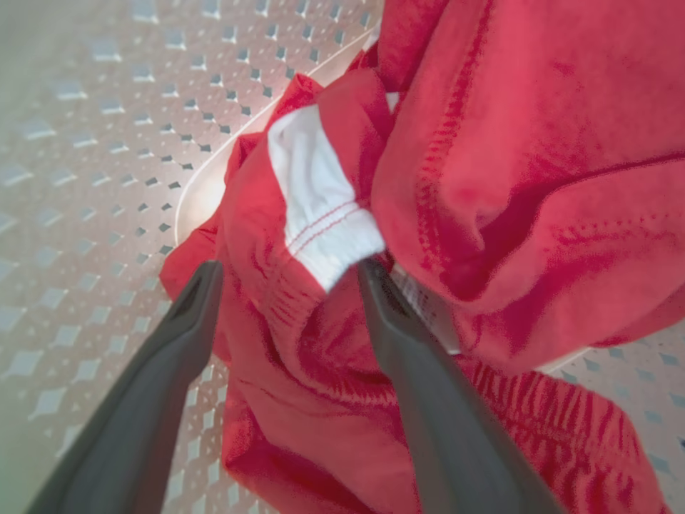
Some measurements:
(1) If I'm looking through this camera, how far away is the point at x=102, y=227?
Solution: The camera is separated from the point at x=102, y=227 by 0.151 metres.
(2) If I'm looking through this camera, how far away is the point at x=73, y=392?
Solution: The camera is separated from the point at x=73, y=392 by 0.121 metres.
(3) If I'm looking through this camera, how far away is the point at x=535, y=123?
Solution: The camera is separated from the point at x=535, y=123 by 0.095 metres.
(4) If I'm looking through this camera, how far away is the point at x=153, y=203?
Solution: The camera is separated from the point at x=153, y=203 by 0.169 metres.
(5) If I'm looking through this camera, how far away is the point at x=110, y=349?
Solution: The camera is separated from the point at x=110, y=349 by 0.149 metres.
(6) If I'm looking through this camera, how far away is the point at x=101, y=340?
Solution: The camera is separated from the point at x=101, y=340 by 0.146 metres.
